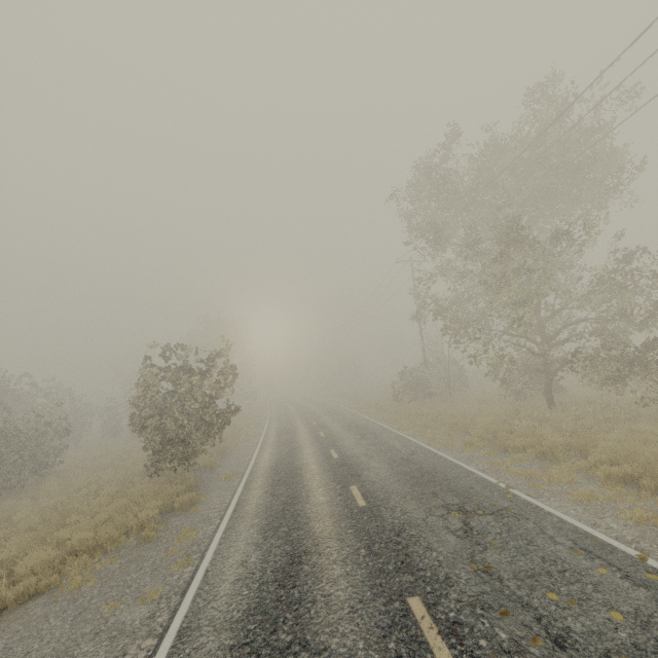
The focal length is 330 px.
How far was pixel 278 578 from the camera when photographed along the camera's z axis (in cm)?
584

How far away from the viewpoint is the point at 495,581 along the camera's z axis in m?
4.88

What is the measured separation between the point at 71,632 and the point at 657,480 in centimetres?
1187

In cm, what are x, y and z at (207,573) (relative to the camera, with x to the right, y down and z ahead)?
(-241, 484, 652)

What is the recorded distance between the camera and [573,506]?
7.15 m

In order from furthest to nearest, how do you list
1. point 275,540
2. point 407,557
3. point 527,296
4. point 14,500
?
1. point 14,500
2. point 527,296
3. point 275,540
4. point 407,557

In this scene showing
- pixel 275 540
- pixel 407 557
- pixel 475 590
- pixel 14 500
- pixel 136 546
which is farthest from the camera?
pixel 14 500

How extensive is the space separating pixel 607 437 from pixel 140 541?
14440mm

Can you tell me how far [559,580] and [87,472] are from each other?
74.2ft

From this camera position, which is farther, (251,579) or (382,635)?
(251,579)

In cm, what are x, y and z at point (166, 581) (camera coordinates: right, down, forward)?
(-335, 519, 676)

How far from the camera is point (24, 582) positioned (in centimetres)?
736

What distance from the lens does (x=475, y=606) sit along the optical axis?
4.46m

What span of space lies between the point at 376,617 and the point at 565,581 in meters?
2.76

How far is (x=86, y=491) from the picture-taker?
14.3 m

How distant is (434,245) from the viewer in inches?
610

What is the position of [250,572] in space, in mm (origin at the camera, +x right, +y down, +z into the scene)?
(-1486, 4593, 6215)

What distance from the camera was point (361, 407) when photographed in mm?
30156

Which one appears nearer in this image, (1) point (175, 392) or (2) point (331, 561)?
(2) point (331, 561)

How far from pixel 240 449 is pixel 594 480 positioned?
16711mm

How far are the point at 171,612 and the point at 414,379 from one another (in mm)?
24120

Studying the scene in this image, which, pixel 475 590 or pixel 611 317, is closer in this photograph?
pixel 475 590

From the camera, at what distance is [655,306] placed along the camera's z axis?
12.3 meters
